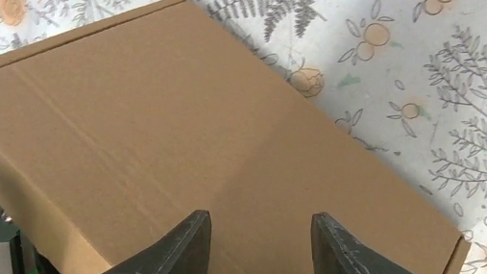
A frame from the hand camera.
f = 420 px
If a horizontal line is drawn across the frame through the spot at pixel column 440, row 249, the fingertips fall above it.
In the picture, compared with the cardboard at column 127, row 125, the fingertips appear lower.
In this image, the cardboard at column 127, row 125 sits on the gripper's left.
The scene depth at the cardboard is 17 centimeters.
